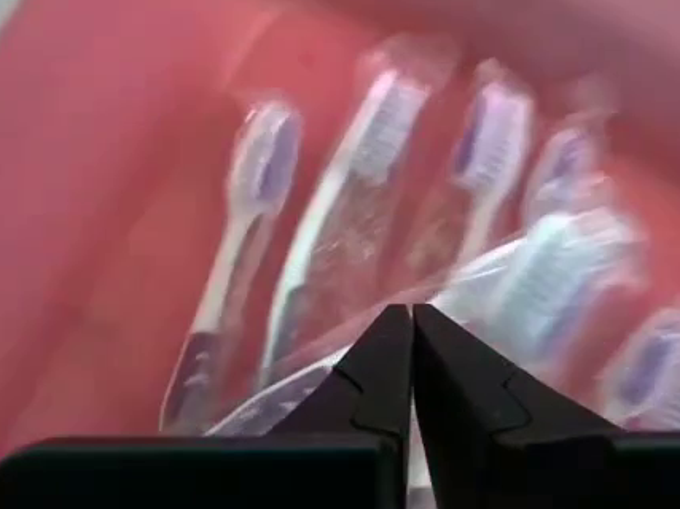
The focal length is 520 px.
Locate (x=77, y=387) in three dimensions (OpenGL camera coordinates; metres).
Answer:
(-0.071, -0.036, -0.145)

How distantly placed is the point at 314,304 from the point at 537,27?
0.09m

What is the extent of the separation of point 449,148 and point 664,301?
0.07m

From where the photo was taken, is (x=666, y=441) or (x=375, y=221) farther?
(x=375, y=221)

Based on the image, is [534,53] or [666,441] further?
[534,53]

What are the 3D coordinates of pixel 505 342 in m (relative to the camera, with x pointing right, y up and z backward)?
(0.037, -0.019, -0.113)

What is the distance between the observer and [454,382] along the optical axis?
72mm

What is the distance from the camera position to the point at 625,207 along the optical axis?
137 mm

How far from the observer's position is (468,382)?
0.232ft

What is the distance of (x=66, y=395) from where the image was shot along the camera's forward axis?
5.71 inches

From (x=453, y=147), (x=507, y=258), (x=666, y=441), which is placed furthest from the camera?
(x=453, y=147)

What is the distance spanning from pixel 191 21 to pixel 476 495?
0.468 ft

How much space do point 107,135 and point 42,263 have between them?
39 millimetres

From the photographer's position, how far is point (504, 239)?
133 mm

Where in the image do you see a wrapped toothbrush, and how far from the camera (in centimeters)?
(504, 285), 11.5 centimeters

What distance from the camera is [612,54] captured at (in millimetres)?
125

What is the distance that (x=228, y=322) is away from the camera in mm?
142

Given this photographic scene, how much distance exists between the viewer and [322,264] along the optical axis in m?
0.14
